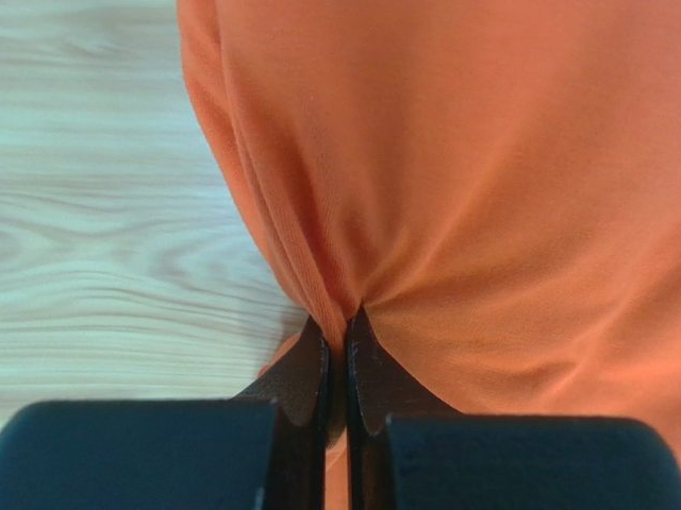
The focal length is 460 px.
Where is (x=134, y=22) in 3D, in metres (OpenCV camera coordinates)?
(-0.054, -0.061, 0.120)

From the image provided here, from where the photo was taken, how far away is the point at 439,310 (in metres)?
0.15

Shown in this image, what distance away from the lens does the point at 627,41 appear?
121 mm

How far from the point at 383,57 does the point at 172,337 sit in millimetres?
119

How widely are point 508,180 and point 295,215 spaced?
0.209 feet

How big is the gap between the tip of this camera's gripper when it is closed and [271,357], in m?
0.04

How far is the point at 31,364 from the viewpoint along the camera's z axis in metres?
0.17

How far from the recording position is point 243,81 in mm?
118

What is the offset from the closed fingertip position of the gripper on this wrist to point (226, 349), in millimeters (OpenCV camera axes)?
(-42, 15, 21)

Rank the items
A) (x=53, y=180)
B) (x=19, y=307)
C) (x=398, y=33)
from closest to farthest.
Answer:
(x=398, y=33) → (x=53, y=180) → (x=19, y=307)

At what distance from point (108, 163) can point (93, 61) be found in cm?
2.8

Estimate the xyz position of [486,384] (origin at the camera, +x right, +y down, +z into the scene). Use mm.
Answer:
(53, 47, 167)

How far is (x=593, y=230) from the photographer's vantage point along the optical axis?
0.14 m

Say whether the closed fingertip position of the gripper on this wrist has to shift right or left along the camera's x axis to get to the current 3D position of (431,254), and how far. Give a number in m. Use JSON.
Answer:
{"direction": "right", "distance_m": 0.028}

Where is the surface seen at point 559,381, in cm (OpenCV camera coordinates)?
(8.1, 4.7, 16.7)

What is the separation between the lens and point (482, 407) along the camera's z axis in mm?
169

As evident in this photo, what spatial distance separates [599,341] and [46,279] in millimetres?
193

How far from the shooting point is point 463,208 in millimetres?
138

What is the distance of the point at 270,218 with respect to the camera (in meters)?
0.13

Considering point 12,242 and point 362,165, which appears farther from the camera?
point 12,242

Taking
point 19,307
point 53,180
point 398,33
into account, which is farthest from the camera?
point 19,307

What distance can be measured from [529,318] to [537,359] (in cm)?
2.0

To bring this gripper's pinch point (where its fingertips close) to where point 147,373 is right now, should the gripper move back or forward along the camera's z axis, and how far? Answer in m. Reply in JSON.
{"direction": "forward", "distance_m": 0.027}

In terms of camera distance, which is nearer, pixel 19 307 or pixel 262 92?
pixel 262 92

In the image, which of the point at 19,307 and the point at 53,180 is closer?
the point at 53,180

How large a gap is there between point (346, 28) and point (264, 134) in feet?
0.11

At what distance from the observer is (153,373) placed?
0.18 meters
